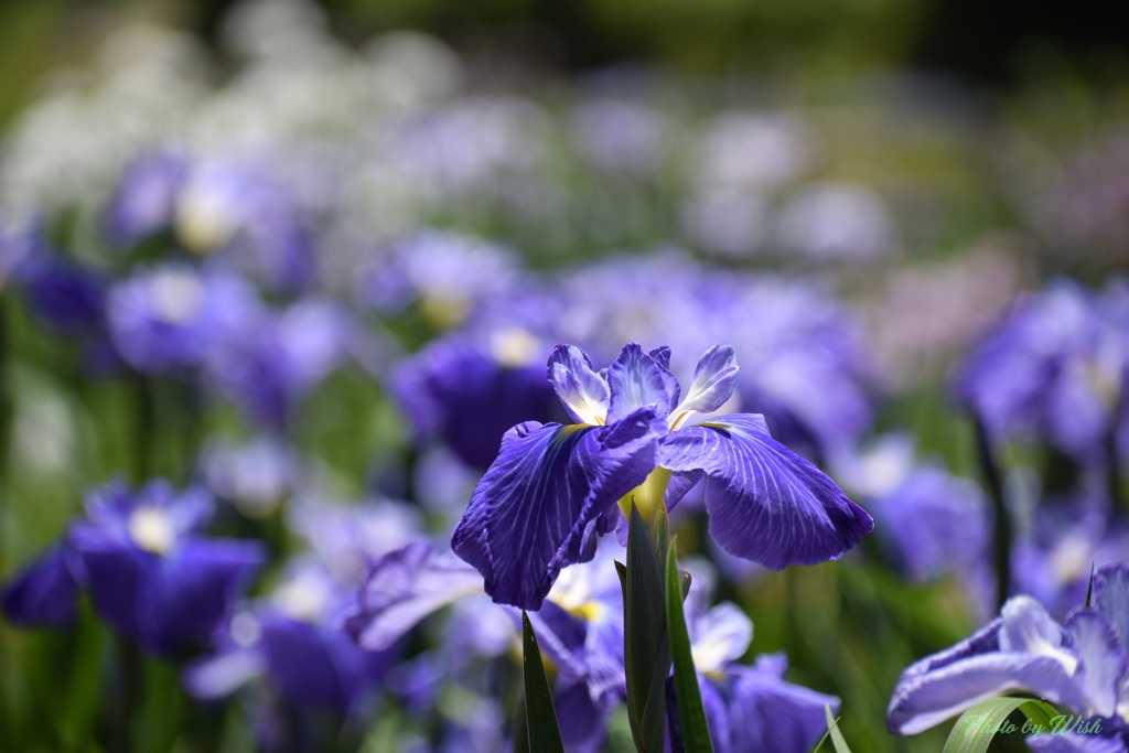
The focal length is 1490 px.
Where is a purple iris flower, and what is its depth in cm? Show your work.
Pixel: (635, 452)
Edges: (475, 488), (817, 469)
Size in pixels = sqrt((817 - 475)^2 + (488 - 469)^2) = 343 px
Real size ≈ 12.0 cm
Distance = focal length * real size / size in pixels = 1490 * 12.0 / 343 = 52.1 cm
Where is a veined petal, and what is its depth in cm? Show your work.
Pixel: (765, 495)
Edges: (673, 431), (847, 549)
Size in pixels = sqrt((847 - 673)^2 + (549 - 431)^2) = 210 px
Real size ≈ 7.3 cm
Distance = focal length * real size / size in pixels = 1490 * 7.3 / 210 = 51.8 cm
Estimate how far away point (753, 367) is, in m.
0.923
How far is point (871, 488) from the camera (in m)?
0.931
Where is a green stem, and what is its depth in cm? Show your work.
Pixel: (999, 513)
Edges: (977, 416), (1001, 605)
Size in pixels = sqrt((1001 - 977)^2 + (605 - 416)^2) = 191 px
Real size ≈ 9.4 cm
Distance = focal length * real size / size in pixels = 1490 * 9.4 / 191 = 73.3 cm
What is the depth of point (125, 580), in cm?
69.8
